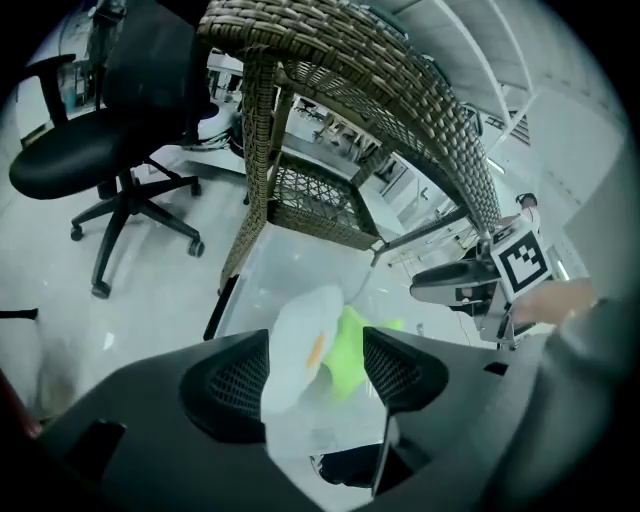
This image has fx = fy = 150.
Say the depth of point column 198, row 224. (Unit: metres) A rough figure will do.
Point column 198, row 224 sits about 0.58 m away.
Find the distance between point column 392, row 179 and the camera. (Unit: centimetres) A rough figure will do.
Estimated at 157 cm.
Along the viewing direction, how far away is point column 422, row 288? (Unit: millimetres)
Roughly 180 mm.
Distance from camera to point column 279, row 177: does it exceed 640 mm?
no
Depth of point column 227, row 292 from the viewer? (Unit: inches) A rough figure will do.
Depth: 11 in.
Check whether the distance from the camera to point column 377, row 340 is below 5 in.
yes
